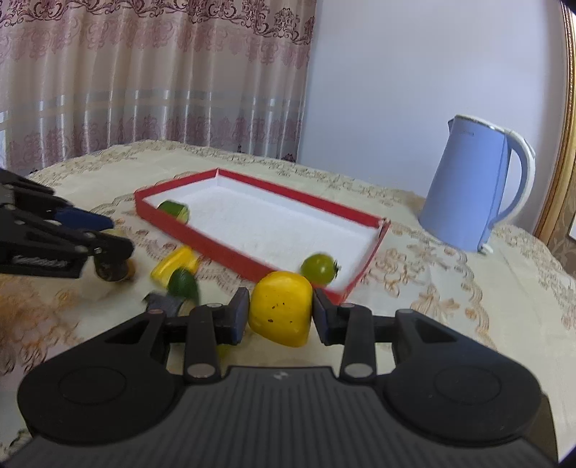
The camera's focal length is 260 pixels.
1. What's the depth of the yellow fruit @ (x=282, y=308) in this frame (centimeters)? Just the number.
13.0
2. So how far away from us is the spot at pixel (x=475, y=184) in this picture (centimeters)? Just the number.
36.4
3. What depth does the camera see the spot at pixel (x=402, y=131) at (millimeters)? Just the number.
1029
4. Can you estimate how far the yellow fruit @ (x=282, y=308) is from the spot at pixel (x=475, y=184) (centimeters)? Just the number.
42.2
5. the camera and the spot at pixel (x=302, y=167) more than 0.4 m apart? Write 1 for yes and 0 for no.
1
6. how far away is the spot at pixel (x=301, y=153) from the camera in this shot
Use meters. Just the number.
1.464
